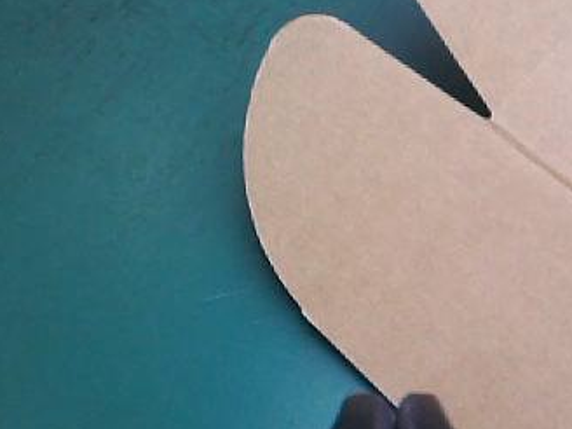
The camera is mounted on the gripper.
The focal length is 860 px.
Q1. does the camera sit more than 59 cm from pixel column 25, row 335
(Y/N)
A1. N

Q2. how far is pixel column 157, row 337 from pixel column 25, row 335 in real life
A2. 4.9 cm

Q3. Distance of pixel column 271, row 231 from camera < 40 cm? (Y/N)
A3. Y

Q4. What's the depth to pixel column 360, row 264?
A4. 30.9 cm

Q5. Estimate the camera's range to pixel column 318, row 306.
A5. 31.1 cm

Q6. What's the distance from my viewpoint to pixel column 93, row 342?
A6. 32.2 cm

